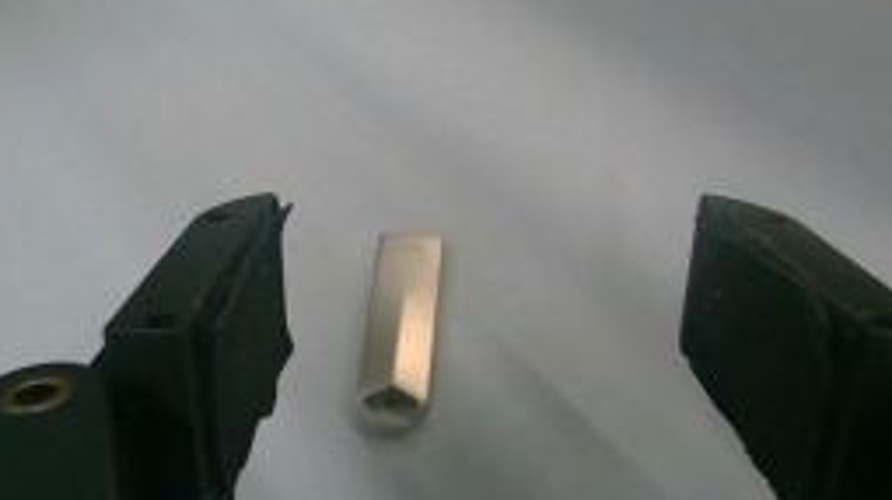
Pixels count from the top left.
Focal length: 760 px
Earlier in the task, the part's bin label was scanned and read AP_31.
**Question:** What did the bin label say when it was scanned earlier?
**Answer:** The bin label read AP_31.

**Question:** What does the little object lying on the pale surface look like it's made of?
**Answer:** It seems to be made of shiny metal.

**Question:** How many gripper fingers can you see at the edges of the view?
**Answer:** There are two gripper fingers, one on the left and one on the right.

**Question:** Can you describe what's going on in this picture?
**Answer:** A small, shiny, faceted metal piece with a hole in its near end lies on a plain pale grey surface. The dark jaws of an open gripper sit on either side of it, and nothing is being held.

**Question:** Width across the small metal hex post near (404,330), please.
**Answer:** In reality, the small metal hex post near (404,330) is 1.2 cm wide.

